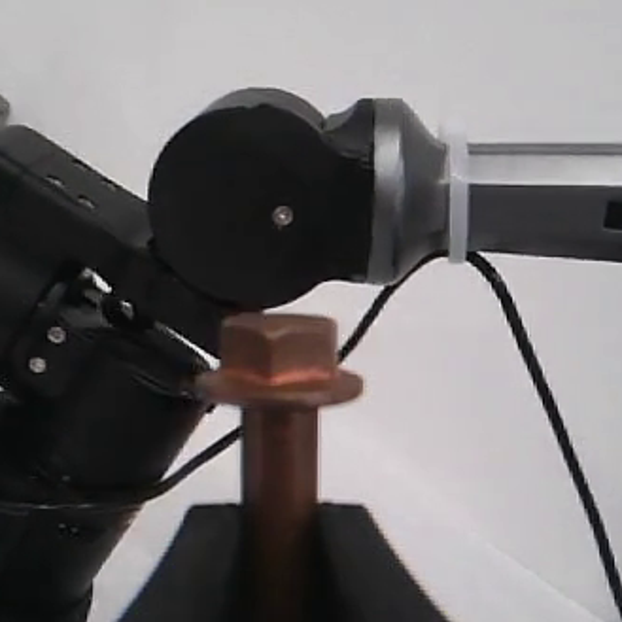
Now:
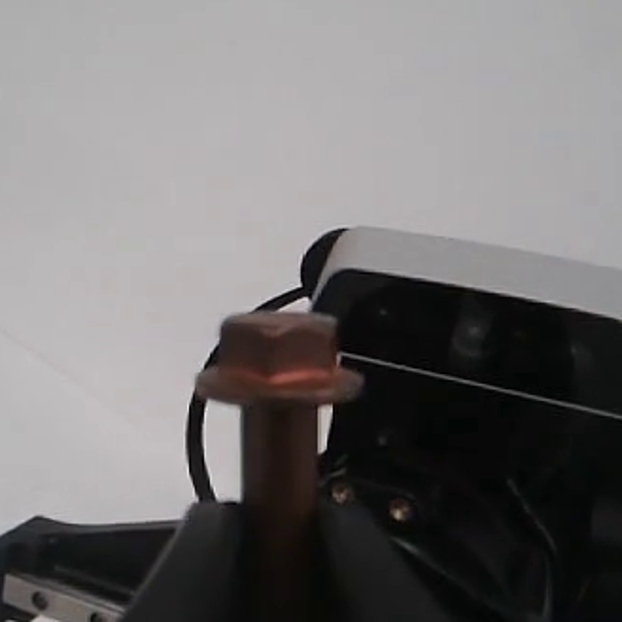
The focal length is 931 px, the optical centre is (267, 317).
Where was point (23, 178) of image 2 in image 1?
hidden
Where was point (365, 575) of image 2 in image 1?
on the gripper
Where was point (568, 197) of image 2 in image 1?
out of view
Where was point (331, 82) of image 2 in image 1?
[535, 72]
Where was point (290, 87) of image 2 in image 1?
[489, 77]
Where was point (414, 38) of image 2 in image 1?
out of view
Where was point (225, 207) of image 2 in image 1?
hidden
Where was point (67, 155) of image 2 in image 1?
hidden
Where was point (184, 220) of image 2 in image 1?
hidden
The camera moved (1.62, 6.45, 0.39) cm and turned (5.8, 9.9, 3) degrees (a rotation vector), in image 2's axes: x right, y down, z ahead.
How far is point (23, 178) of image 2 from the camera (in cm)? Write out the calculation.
In image 1: hidden, so can't triangulate
Depth by eye ≈ 75.6 cm
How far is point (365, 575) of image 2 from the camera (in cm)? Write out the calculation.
In image 1: it moves with the camera, so can't triangulate
Depth by eye ≈ 9.5 cm
